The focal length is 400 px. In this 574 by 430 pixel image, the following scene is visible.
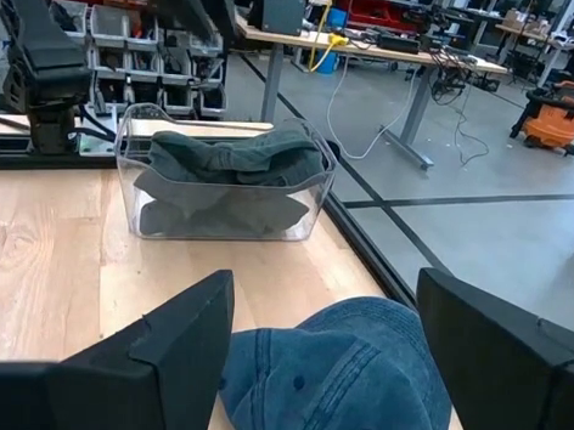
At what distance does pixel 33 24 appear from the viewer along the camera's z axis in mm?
465

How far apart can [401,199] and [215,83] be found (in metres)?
1.31

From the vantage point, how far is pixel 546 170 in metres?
3.26

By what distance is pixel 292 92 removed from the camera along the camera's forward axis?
12.426ft

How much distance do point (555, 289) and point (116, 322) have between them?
2.21 meters

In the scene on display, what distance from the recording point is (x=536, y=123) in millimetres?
3533

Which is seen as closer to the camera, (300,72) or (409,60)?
(409,60)

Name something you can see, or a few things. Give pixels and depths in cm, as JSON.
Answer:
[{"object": "blue cloth", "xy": [344, 362], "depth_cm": 28.9}]

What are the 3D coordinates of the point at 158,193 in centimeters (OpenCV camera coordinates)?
(-14.0, -2.3, 42.4)

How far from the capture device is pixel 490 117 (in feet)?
13.97

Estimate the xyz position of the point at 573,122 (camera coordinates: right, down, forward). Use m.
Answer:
(2.536, -0.823, 3.437)

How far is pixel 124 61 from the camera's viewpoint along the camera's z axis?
1.94 m

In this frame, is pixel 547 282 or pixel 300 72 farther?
pixel 300 72

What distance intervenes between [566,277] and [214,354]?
2.47 metres

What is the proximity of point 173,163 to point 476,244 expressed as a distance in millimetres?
2094

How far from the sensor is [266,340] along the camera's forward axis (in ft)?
0.97

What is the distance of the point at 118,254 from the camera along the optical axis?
1.411ft

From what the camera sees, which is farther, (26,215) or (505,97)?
(505,97)
